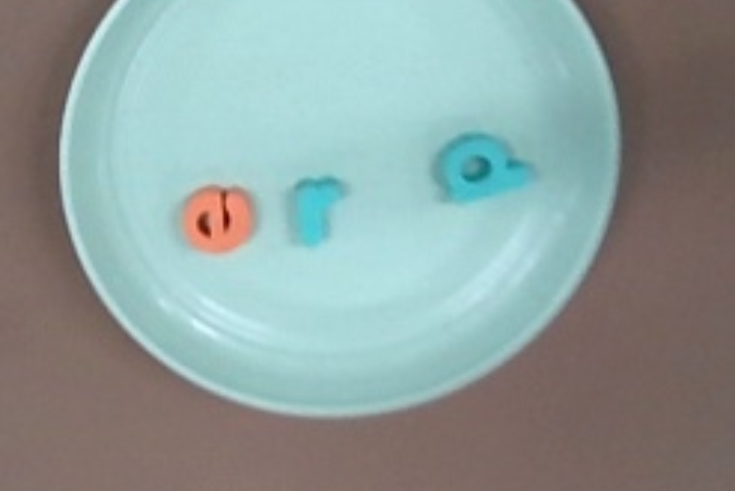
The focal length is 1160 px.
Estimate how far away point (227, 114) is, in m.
0.420
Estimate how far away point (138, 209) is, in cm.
42.5
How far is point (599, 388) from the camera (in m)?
0.490
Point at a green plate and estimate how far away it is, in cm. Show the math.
Position in the image: (358, 43)
Endpoints: (61, 154), (617, 154)
Size in the image = 617 - 61 = 556 px
Real size: about 20.0 cm
Distance = focal length * real size / size in the image = 1160 * 20.0 / 556 = 41.7 cm
